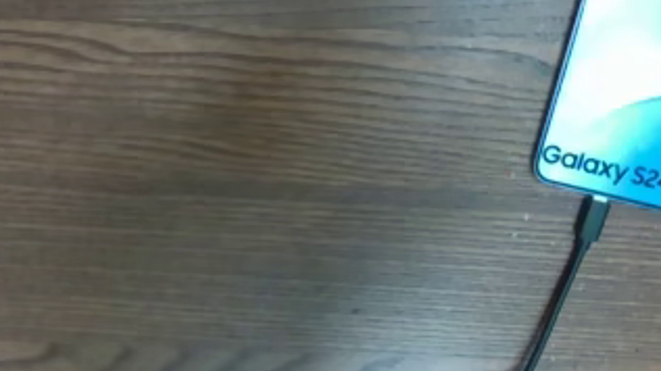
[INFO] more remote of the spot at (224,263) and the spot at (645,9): The spot at (224,263).
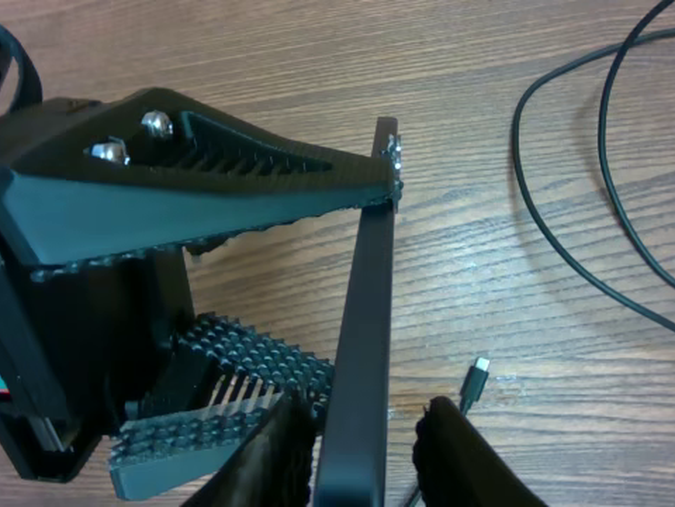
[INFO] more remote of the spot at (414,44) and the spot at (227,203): The spot at (414,44).
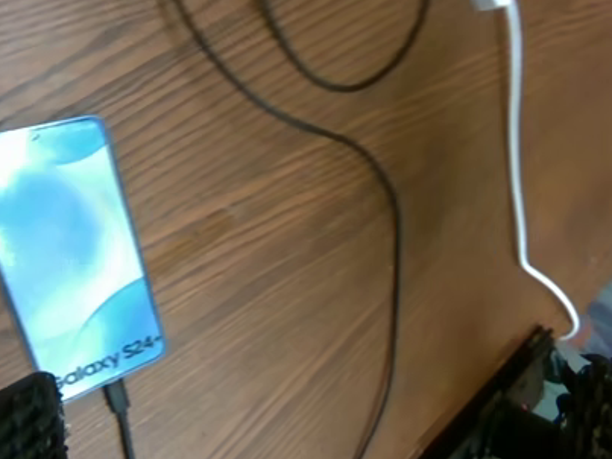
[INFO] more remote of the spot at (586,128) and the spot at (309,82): The spot at (586,128).
